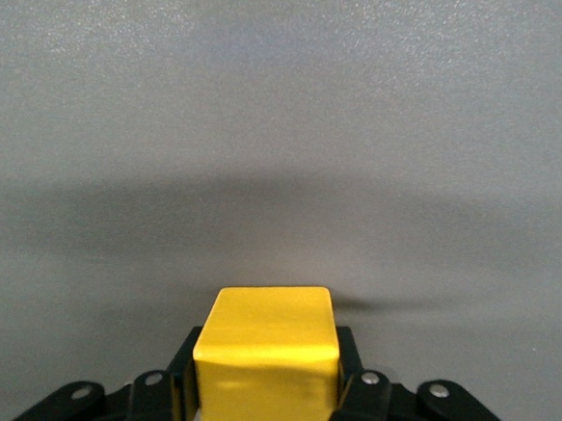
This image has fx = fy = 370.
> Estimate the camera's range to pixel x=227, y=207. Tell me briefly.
161 millimeters from the camera.
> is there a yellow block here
Yes.
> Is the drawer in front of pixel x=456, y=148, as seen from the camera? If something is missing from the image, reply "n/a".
n/a
